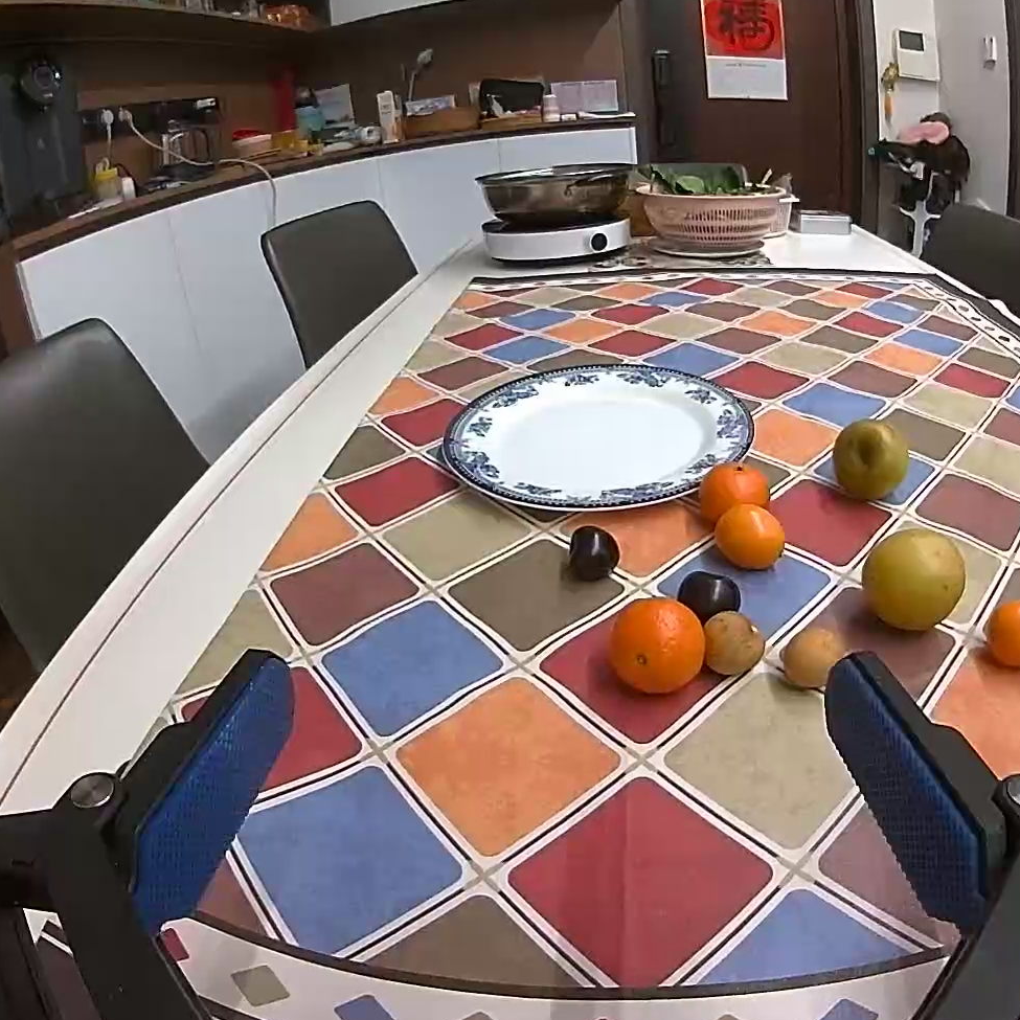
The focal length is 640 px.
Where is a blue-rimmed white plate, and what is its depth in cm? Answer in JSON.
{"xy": [610, 435], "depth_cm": 46.1}
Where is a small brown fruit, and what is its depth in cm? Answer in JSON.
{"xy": [732, 638], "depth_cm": 25.4}
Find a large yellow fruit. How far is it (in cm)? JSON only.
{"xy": [912, 572], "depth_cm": 25.0}
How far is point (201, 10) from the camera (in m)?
1.19
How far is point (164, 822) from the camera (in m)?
0.06
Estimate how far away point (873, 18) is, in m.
1.77
